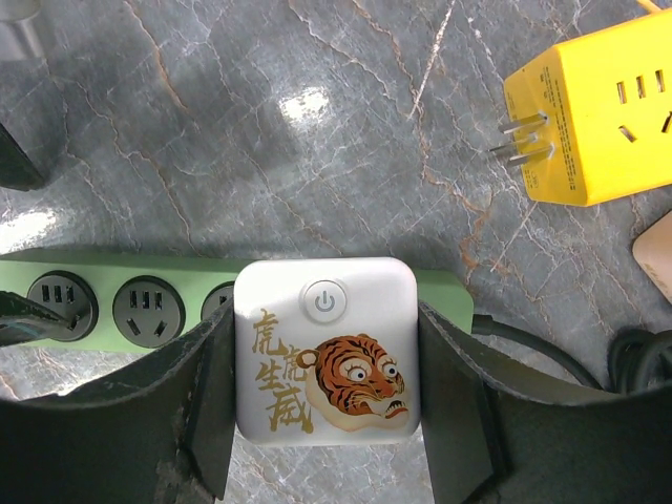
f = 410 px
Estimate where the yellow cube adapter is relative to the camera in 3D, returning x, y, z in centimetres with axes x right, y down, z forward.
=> 9.0, -5.2, 14.3
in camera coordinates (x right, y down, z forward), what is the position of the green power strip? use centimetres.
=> -6.8, 1.2, 19.6
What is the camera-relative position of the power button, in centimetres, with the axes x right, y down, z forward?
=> -0.2, 1.5, 12.5
